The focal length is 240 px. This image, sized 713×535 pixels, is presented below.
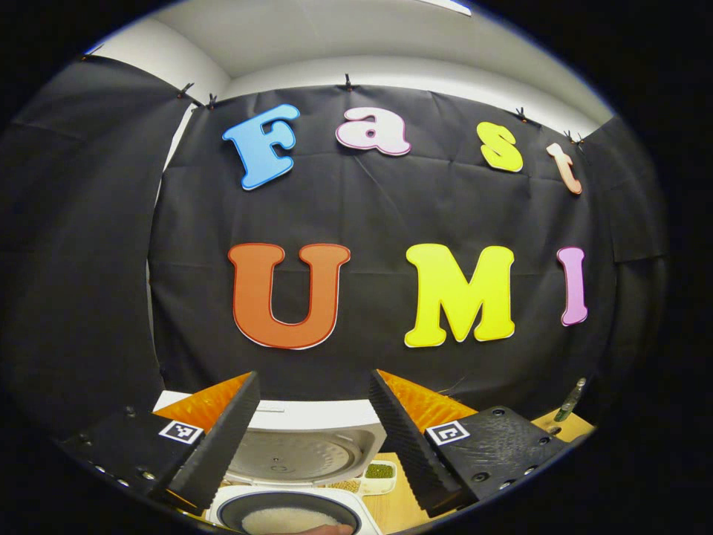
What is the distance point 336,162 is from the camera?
620mm

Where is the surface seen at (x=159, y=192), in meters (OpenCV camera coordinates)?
(-0.612, -0.281, 0.523)

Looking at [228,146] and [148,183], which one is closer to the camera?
[148,183]

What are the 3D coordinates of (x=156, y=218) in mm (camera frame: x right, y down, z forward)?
(-596, -179, 514)

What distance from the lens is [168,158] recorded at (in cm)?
53.1

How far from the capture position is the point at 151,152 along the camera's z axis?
443 millimetres

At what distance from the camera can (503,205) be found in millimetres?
598

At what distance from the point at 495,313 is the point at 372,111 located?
79.7 cm

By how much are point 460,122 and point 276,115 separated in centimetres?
63.2

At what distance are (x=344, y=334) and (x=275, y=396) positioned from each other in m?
0.27

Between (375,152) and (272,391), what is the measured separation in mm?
803

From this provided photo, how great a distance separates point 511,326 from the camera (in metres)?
0.55

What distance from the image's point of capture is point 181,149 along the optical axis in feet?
1.86

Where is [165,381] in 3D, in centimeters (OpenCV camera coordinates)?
(-56.0, 39.6, 46.1)

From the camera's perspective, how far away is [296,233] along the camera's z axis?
0.59m

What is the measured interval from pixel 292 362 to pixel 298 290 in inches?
8.26

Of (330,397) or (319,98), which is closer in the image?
(330,397)

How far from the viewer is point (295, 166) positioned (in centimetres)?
61.5

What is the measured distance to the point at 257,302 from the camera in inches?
21.95

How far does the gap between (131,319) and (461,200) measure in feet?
3.25

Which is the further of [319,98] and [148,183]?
[319,98]
